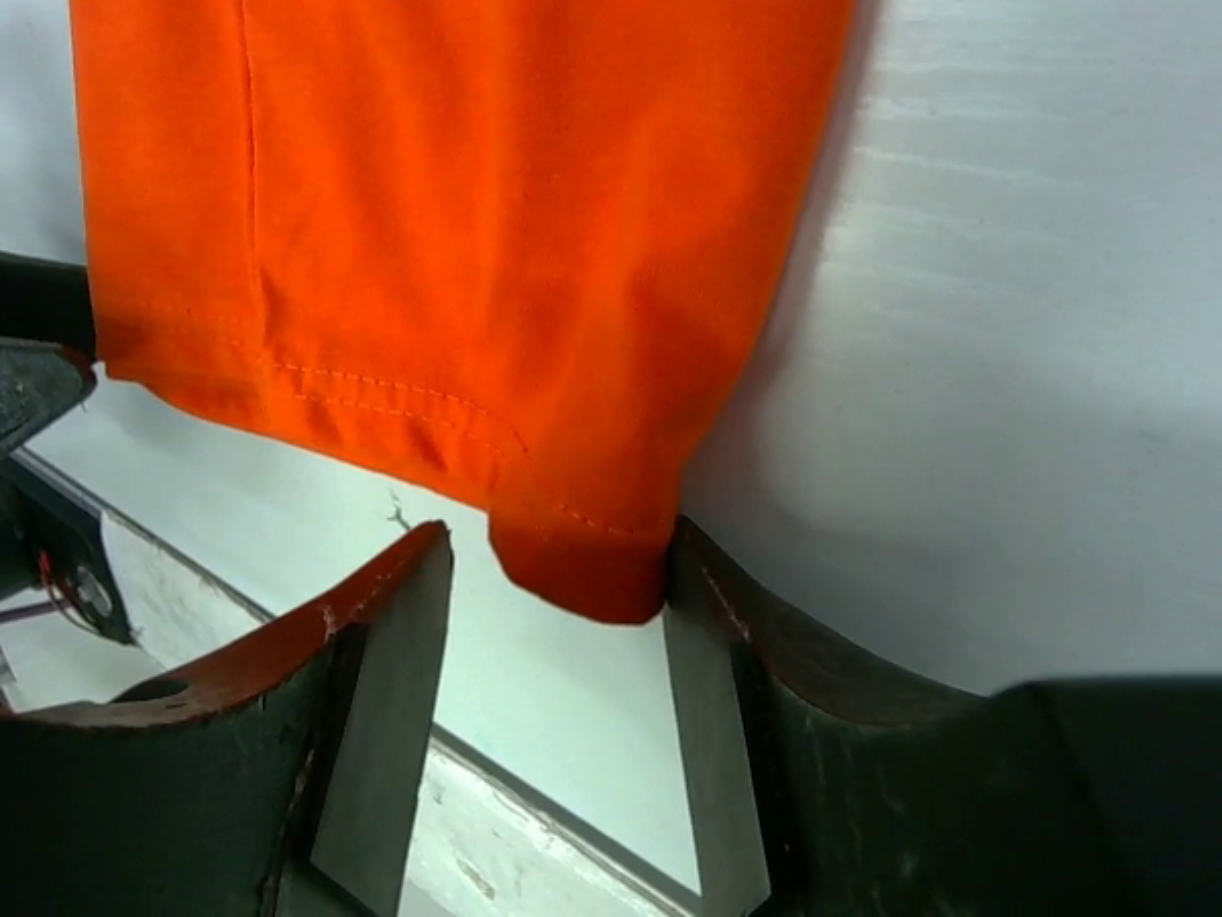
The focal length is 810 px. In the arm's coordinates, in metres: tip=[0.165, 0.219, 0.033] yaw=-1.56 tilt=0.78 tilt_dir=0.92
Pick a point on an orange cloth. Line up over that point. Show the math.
Orange cloth: at (442, 204)
Where the gripper would land: (556, 537)
Error right in the image ≈ -0.029 m
Error up in the image ≈ 0.057 m
Image right, in the arm's axes = (cos(yaw), sin(yaw)) = (cos(-1.56), sin(-1.56)) = (0.011, -1.000)
Image up, in the arm's axes = (-sin(yaw), cos(yaw)) = (1.000, 0.011)
Move = error right × image right + error up × image up = -0.029 × (0.011, -1.000) + 0.057 × (1.000, 0.011) = (0.057, 0.030) m
New position = tip + move = (0.165, 0.219) + (0.057, 0.030) = (0.222, 0.249) m
Length of the move = √(0.057² + 0.030²) = 0.064 m
Lined up already (within 0.02 m)? 0.064 ≥ 0.02, so no
